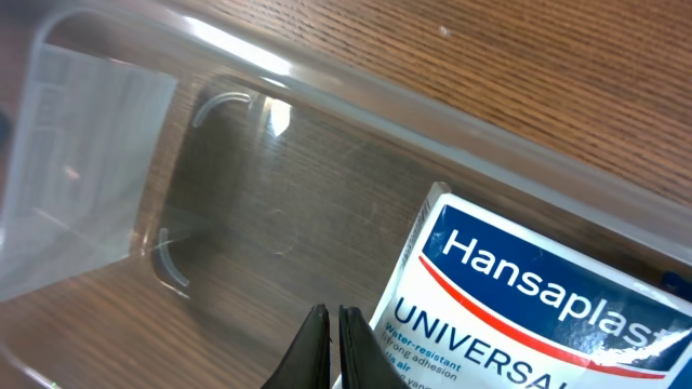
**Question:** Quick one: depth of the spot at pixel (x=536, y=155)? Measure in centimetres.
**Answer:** 13.5

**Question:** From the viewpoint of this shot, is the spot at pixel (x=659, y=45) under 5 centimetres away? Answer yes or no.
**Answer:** No

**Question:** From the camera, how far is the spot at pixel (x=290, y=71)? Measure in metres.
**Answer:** 0.150

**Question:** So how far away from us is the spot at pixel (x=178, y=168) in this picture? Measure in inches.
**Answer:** 6.6

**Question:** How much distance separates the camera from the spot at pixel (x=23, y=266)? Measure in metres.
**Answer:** 0.198

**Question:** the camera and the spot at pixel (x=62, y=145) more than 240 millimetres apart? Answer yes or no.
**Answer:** No

